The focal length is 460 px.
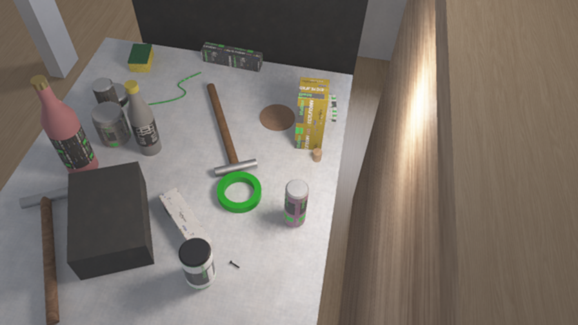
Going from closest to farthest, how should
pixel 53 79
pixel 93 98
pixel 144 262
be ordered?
pixel 144 262, pixel 93 98, pixel 53 79

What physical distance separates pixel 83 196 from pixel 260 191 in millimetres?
405

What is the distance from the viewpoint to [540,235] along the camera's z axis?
1.930m

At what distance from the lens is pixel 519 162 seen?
7.102 feet

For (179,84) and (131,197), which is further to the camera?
(179,84)

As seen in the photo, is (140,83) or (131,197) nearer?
(131,197)

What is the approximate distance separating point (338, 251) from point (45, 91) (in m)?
1.236

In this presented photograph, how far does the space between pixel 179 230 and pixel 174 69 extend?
1.925 ft

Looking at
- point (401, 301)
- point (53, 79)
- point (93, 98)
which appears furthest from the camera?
point (53, 79)

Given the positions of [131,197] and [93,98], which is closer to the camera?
[131,197]

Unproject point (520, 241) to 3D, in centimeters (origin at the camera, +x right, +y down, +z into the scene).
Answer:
(95.6, 32.7, 190.8)

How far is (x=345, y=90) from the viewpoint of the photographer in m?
1.409

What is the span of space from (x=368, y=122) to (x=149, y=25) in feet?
3.643

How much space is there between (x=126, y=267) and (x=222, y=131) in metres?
0.436

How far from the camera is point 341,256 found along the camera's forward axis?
1833 millimetres

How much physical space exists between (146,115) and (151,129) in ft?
0.171

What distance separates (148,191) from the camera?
116.0 centimetres

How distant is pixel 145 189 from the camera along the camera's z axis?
1.135 metres

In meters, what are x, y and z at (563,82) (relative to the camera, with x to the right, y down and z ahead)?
(1.499, -0.439, 2.520)

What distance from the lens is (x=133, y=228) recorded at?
991 millimetres

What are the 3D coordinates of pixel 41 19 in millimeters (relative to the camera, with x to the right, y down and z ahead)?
(-1138, -657, 2123)

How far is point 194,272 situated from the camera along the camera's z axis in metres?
0.935

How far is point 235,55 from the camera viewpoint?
55.77 inches
